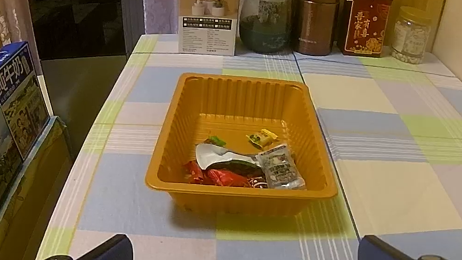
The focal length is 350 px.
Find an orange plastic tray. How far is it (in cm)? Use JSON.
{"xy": [181, 119], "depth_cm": 50.1}
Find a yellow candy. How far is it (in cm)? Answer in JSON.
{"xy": [261, 137], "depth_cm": 53.6}
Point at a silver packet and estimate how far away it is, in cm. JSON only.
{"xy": [209, 153], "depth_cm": 46.0}
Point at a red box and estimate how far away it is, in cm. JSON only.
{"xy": [366, 24], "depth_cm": 78.6}
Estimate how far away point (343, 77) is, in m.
0.749
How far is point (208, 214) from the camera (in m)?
0.423
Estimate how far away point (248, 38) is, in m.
0.801
